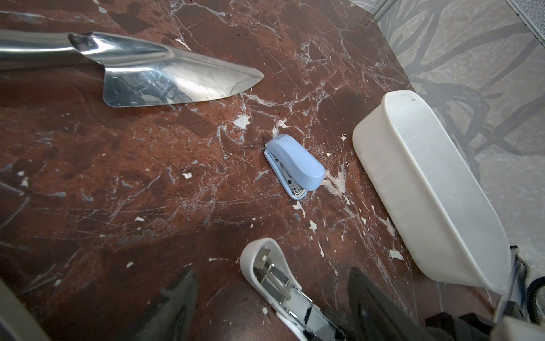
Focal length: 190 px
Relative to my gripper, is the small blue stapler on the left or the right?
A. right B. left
A. right

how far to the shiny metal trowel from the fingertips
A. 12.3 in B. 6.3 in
B. 6.3 in

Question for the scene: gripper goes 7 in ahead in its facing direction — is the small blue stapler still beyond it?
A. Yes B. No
B. No

